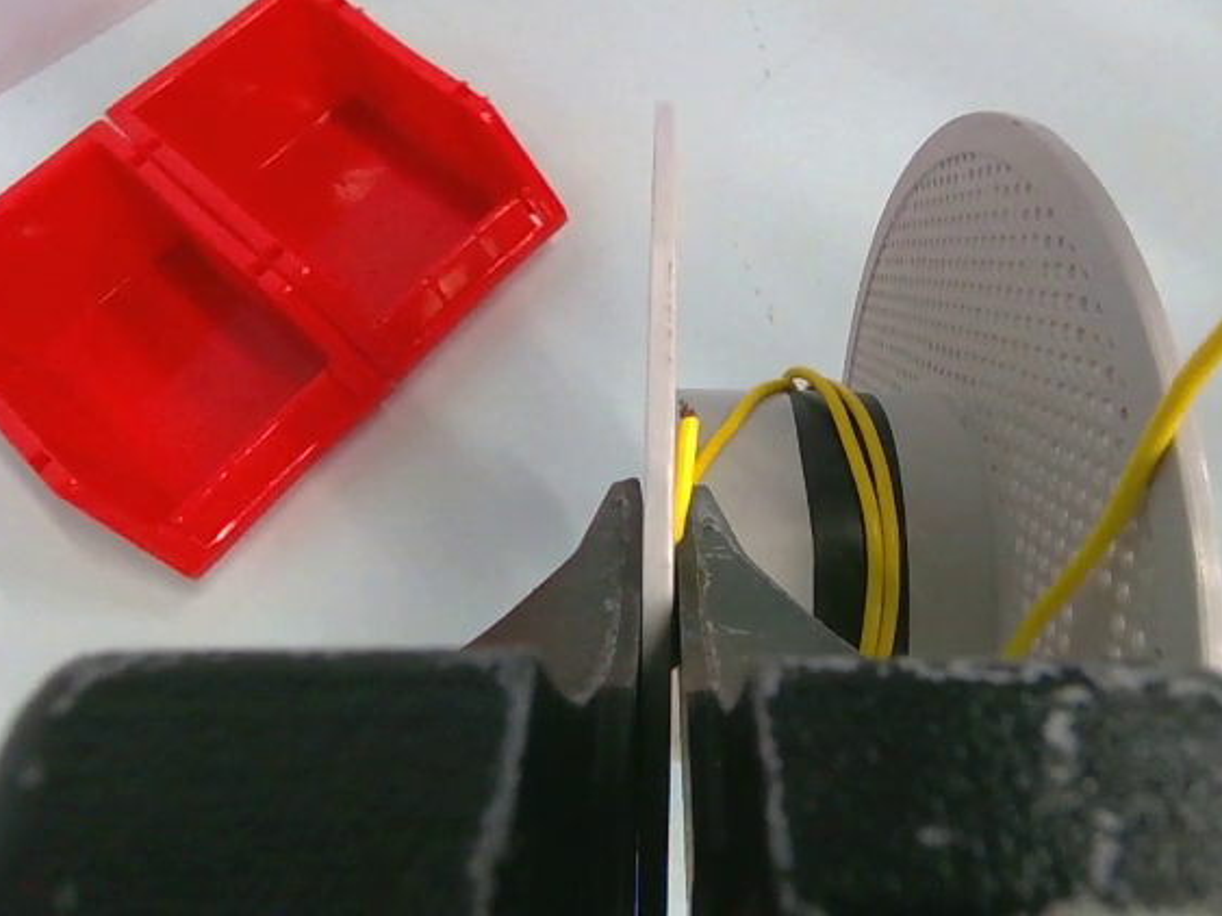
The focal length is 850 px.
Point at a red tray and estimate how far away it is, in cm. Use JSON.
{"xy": [317, 187], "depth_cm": 46.7}
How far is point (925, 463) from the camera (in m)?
0.163
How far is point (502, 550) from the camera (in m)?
0.396
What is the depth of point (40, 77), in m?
0.506
